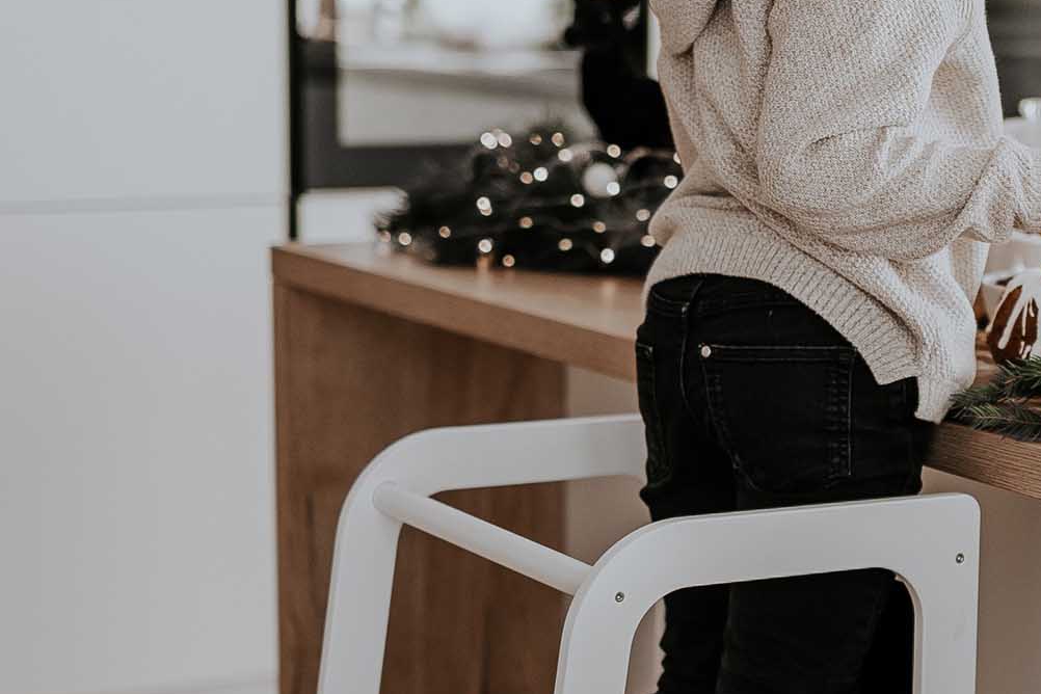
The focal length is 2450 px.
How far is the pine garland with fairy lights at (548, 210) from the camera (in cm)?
248.2
